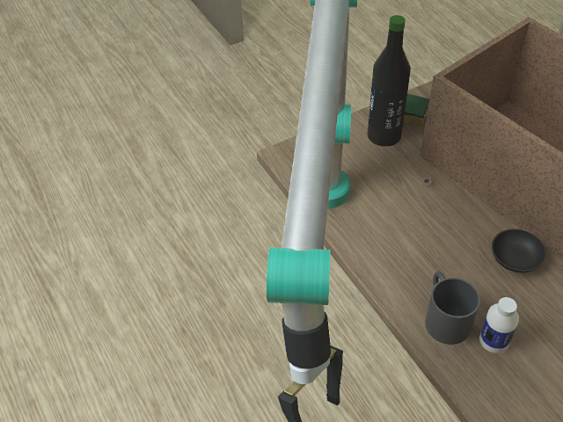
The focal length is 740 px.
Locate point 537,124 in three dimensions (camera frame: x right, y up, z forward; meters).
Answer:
(0.576, 0.196, 1.651)

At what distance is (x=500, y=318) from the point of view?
3.984ft

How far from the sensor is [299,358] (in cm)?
100.4

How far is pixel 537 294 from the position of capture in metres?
1.35

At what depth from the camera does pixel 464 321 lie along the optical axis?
4.055ft

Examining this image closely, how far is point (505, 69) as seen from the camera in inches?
62.90

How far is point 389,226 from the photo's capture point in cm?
146.9

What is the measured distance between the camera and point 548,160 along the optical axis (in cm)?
130.3

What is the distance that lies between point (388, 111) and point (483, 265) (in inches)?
14.95

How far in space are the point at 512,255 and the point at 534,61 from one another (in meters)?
0.46

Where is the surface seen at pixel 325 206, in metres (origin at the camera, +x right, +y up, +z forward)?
(0.061, 0.007, 1.012)

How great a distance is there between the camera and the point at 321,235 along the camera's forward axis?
3.232 feet

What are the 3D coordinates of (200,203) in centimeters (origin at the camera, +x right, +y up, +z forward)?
(-29.7, 2.7, 272.4)

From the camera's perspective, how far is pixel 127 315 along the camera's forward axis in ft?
7.92
